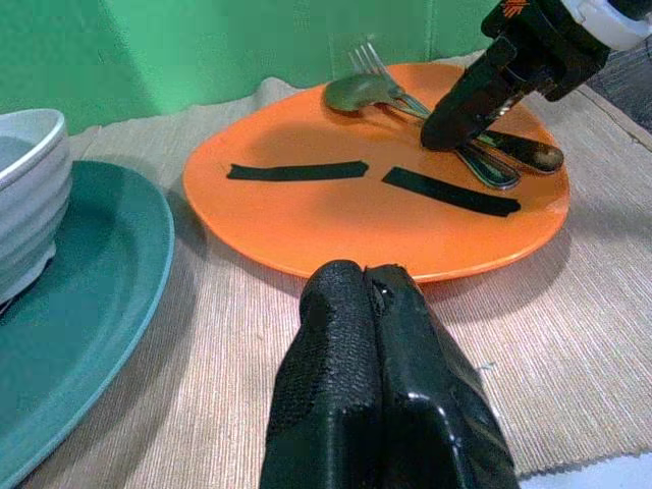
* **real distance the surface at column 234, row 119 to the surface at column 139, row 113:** 9.3 cm
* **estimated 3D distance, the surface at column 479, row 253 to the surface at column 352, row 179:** 9.6 cm
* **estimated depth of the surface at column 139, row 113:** 36.3 cm
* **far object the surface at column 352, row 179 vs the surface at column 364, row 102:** the surface at column 364, row 102
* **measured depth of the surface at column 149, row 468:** 15.5 cm
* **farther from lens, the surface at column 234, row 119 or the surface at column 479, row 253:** the surface at column 234, row 119
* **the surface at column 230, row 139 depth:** 29.7 cm
